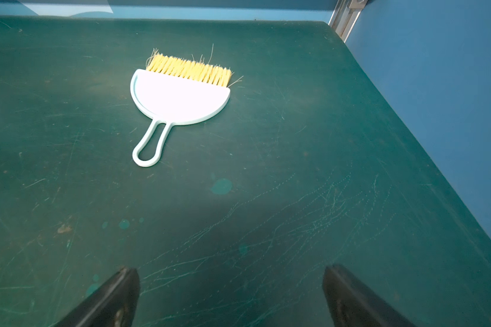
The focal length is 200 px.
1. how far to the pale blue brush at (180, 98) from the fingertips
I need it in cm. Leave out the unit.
20.9
